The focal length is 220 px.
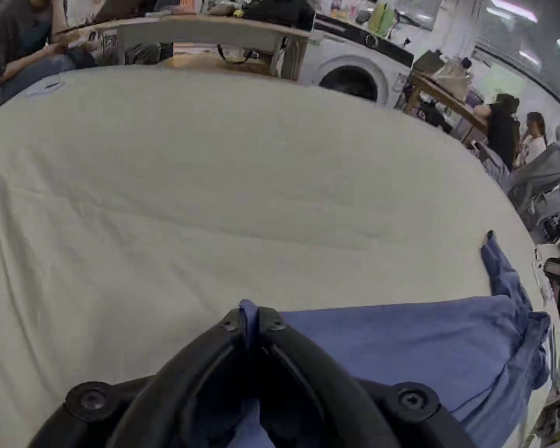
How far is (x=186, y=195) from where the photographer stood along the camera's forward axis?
8.68 inches

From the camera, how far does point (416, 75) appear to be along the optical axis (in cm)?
88.1

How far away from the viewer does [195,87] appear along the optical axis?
425 millimetres

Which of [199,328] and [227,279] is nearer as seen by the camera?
[199,328]

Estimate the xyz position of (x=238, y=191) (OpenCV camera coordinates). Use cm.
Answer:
(-4.6, -3.6, 24.4)

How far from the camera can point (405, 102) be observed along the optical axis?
1.070 meters

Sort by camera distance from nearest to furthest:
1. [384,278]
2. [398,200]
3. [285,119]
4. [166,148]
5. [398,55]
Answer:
[384,278], [166,148], [398,200], [285,119], [398,55]

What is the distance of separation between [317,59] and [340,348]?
1103mm

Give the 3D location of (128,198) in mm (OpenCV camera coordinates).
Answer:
(-158, -26, 196)

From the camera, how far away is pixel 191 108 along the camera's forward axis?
0.348 metres

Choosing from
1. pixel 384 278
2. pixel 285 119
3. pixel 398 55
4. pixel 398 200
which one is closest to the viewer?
pixel 384 278

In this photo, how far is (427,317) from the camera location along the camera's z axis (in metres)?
0.181

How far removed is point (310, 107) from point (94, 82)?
58.5cm

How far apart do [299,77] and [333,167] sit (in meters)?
0.838

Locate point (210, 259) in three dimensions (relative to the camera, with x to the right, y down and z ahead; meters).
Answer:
(-0.060, 0.031, 0.186)

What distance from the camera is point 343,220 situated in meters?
0.260

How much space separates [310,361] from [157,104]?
0.453 meters

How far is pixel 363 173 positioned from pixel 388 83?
98.4 centimetres

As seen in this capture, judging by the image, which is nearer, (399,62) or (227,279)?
(227,279)

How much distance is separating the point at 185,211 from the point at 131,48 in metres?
1.076

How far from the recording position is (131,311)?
5.38 inches

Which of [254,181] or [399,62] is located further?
[399,62]

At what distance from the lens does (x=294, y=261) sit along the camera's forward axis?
0.209 meters
